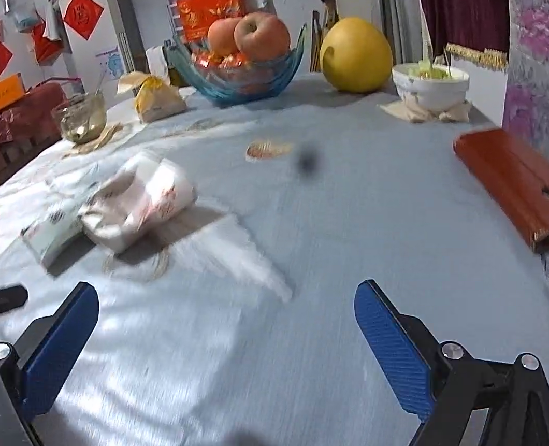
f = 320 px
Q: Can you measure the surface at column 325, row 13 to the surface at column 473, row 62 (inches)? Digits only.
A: 64.1
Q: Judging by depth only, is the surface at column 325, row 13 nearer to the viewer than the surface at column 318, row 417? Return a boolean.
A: False
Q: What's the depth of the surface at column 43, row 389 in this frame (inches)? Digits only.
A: 2.3
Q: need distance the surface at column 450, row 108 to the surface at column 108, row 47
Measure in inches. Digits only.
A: 100.5
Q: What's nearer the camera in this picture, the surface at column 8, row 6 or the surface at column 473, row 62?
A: surface at column 473, row 62
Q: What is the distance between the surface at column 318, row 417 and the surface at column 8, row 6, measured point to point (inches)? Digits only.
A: 130.2
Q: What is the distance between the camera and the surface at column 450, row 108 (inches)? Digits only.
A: 13.9
